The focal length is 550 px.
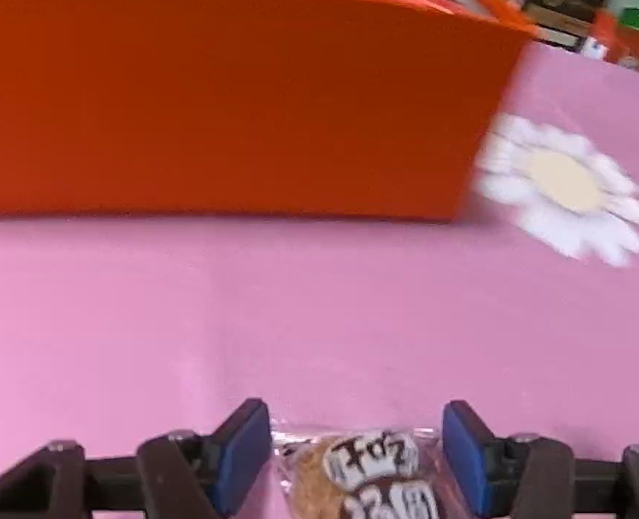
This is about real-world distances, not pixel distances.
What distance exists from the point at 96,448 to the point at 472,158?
0.610ft

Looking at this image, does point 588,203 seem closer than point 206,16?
No

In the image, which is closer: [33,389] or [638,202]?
[33,389]

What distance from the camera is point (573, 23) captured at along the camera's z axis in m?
1.52

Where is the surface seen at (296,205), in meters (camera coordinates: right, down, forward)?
(-0.010, -0.023, 0.232)

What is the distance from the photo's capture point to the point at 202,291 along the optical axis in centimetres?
20.3

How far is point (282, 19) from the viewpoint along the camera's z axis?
0.17 m

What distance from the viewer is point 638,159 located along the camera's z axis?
36.1cm

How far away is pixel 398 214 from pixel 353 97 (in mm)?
69

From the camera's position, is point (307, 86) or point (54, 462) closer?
point (54, 462)

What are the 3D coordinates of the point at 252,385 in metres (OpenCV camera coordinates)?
(-0.023, 0.042, 0.179)

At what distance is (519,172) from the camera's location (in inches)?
11.99

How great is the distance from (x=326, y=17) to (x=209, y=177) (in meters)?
0.08

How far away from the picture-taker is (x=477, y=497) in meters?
0.10

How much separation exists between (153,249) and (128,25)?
9.0 cm

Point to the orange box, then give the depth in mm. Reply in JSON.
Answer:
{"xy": [166, 108], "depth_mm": 186}

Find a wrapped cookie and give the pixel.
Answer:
[375, 501]

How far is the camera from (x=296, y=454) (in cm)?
15.1

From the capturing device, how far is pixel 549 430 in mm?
184
